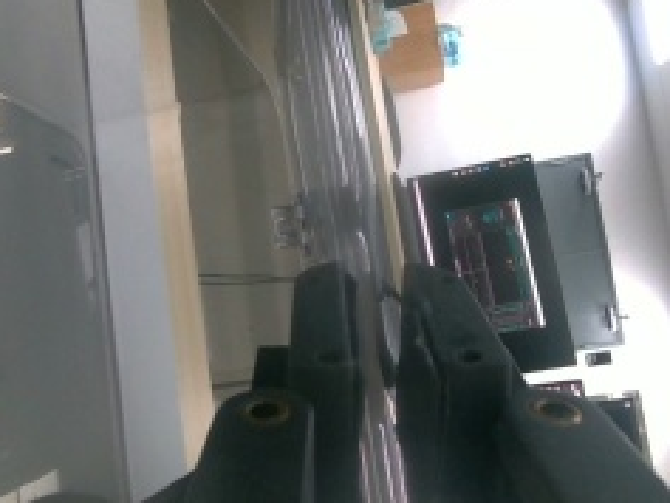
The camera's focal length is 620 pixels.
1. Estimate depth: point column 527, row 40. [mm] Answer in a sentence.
From the viewpoint of this photo, point column 527, row 40 is 4018 mm away.
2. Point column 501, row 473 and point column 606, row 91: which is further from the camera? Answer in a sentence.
Looking at point column 501, row 473 and point column 606, row 91, the one further back is point column 606, row 91.
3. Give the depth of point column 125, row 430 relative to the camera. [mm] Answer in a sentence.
The estimated depth of point column 125, row 430 from the camera is 291 mm.
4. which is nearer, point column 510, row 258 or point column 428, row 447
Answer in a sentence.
Between point column 510, row 258 and point column 428, row 447, the one more in the foreground is point column 428, row 447.
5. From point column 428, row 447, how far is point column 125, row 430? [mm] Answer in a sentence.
The 3D distance between point column 428, row 447 and point column 125, row 430 comes to 247 mm.
